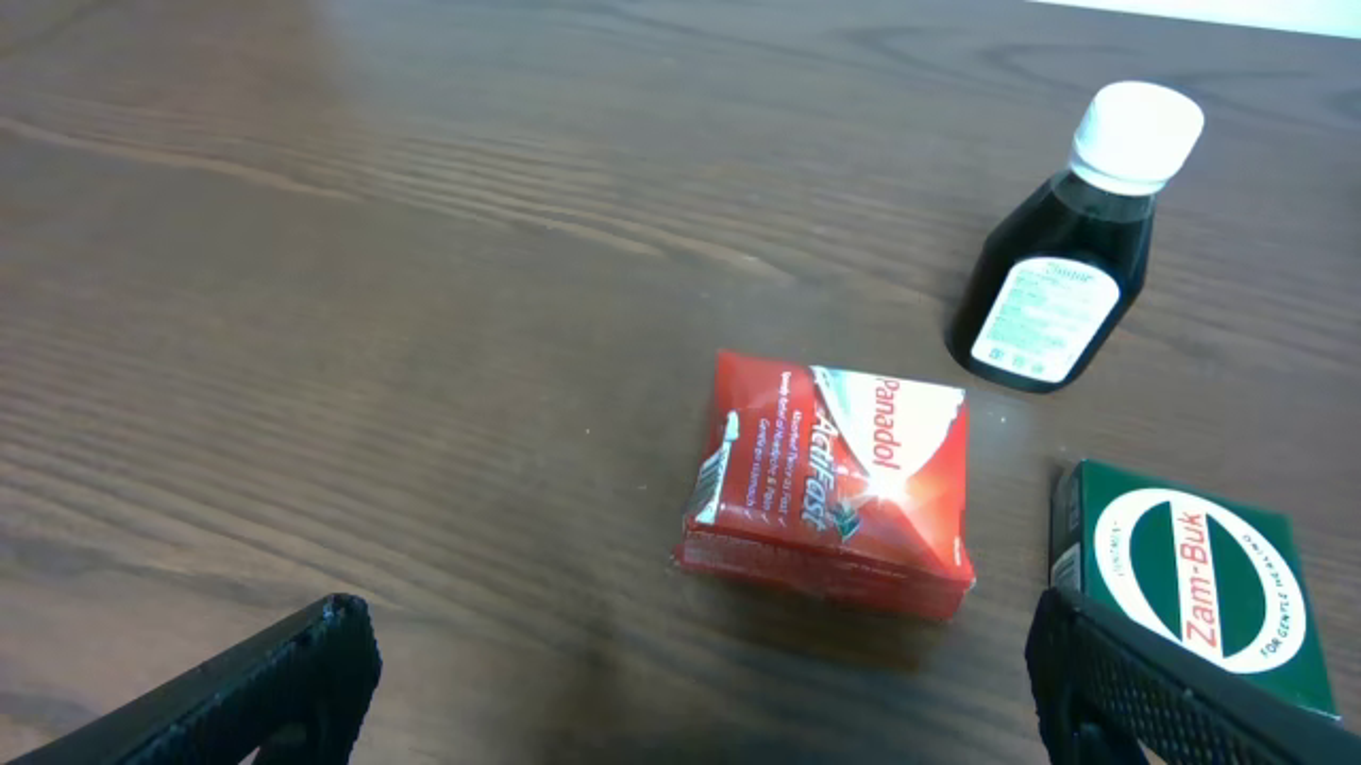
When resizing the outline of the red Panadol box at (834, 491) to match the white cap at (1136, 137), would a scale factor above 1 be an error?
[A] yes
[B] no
[A] yes
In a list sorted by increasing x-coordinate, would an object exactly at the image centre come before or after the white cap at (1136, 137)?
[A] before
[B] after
[A] before
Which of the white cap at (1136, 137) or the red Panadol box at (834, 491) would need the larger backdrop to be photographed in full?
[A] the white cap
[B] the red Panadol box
[B] the red Panadol box
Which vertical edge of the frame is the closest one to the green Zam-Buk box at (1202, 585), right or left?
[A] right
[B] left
[A] right
